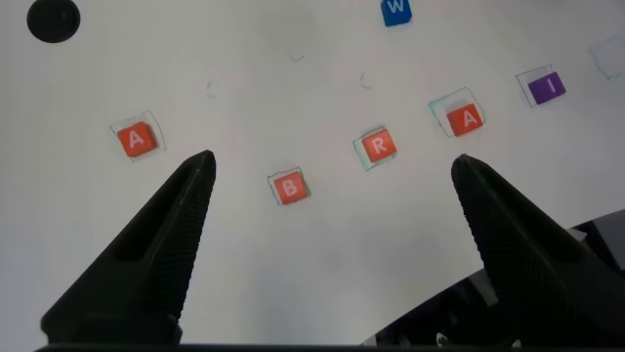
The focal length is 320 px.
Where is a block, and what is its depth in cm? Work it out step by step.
Position in the image: (138, 140)
Edge pixels: (131, 126), (143, 153)
Size in pixels = √((143 - 131)² + (153 - 126)²) = 30 px
Physical size ≈ 3.2 cm
Depth = focal length · physical size / size in pixels = 320 · 3.2 / 30 = 34.1 cm
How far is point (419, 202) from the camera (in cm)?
37.6
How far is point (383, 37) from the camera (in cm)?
38.9
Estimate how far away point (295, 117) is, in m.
0.374
